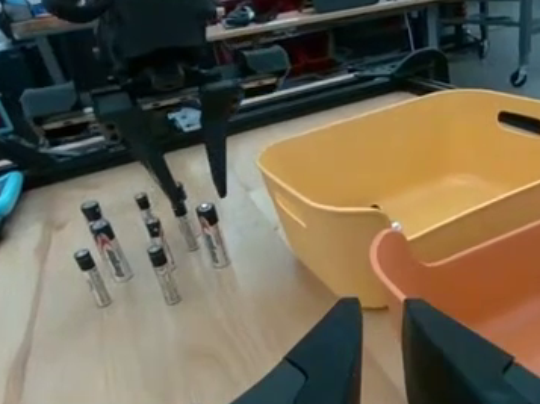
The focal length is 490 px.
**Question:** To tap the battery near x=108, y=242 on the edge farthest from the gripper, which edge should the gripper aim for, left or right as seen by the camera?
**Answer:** left

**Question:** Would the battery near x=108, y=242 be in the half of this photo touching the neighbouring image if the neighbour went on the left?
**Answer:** yes

